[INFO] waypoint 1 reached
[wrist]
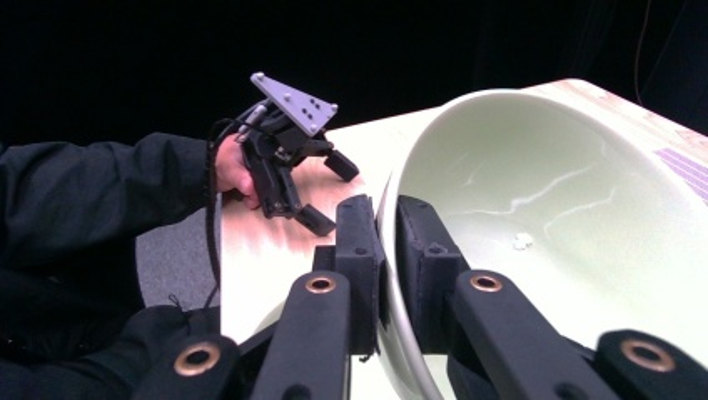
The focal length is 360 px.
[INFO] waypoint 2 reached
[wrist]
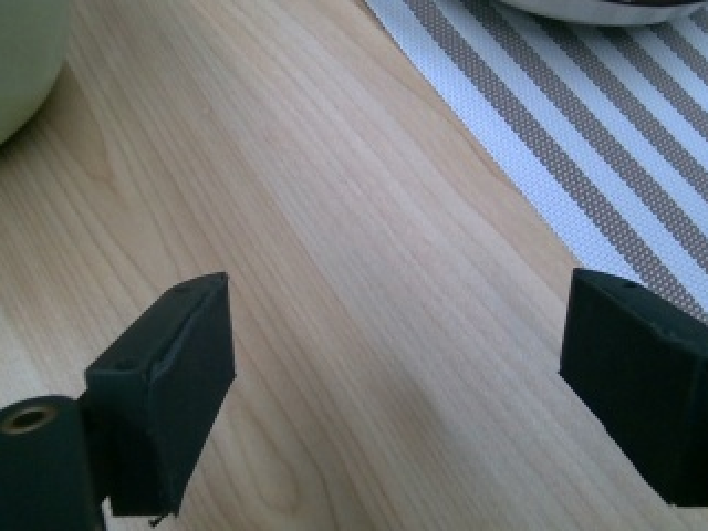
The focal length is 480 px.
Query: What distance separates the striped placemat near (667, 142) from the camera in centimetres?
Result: around 18.0 cm
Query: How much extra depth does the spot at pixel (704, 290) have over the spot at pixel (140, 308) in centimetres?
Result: around 2.7 cm
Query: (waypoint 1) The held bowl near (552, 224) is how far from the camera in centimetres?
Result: around 16.7 cm
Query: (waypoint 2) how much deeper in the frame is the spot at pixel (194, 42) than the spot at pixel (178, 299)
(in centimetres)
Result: around 8.2 cm
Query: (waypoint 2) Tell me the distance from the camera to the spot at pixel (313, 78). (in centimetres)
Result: around 16.7 cm
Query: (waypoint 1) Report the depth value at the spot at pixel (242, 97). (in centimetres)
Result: around 113.1 cm
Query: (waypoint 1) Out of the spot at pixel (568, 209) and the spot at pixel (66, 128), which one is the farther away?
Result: the spot at pixel (66, 128)
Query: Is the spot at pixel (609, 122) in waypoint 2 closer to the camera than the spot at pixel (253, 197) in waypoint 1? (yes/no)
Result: yes
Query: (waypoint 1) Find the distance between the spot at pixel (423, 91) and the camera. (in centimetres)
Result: around 139.2 cm
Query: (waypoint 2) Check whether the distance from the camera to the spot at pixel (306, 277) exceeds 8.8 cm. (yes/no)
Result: yes
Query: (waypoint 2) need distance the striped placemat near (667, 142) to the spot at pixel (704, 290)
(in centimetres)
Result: around 5.9 cm
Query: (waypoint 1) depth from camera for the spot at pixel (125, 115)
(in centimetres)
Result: around 103.1 cm
